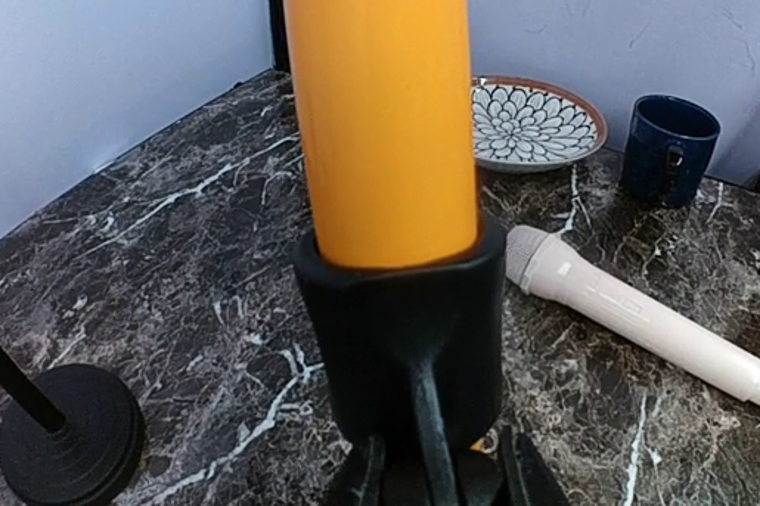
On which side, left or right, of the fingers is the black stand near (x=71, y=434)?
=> left
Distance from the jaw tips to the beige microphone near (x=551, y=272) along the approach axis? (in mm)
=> 230 mm
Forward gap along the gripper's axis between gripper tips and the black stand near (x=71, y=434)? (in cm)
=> 8.6 cm
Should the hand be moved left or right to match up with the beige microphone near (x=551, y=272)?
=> right
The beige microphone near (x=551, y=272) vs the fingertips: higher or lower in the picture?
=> higher
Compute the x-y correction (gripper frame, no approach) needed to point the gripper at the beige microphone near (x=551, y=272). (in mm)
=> 80 mm right, 105 mm down
